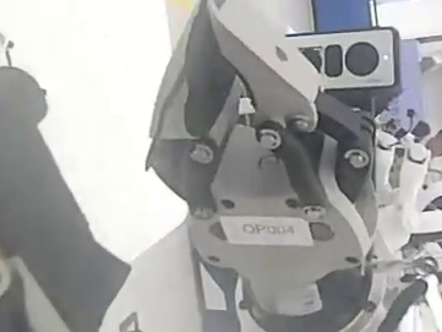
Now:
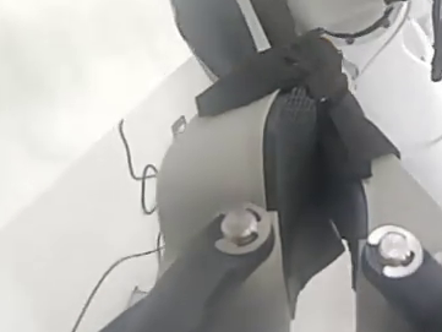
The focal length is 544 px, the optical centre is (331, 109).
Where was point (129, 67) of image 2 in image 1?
hidden
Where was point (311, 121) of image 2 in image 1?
moved
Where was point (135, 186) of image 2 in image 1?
out of view
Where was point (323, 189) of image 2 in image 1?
moved
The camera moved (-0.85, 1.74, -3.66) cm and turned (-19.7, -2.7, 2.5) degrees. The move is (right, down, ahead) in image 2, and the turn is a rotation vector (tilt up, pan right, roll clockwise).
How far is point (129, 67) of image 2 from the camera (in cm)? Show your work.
Same point in image 1: hidden, so can't triangulate
Depth by eye ≈ 48.0 cm
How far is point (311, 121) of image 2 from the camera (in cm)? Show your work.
Same point in image 1: it moved, so can't triangulate
Depth by eye ≈ 13.4 cm
